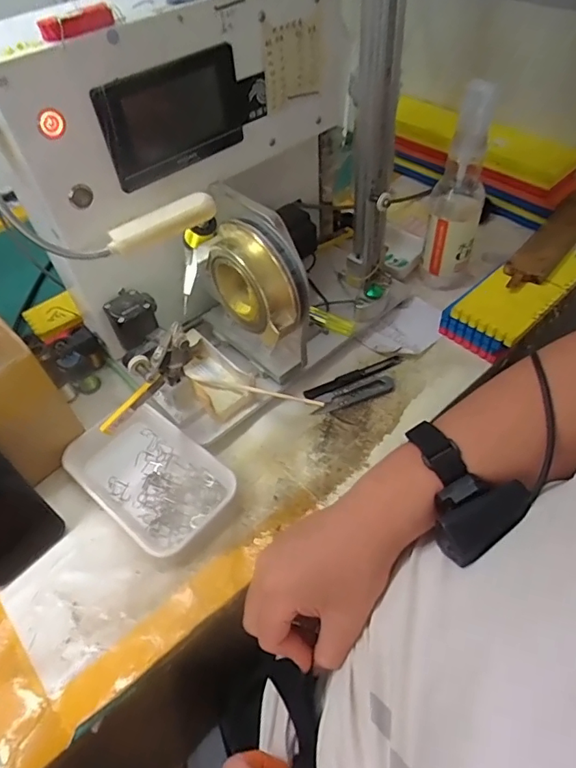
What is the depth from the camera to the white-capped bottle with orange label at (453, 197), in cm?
58.9
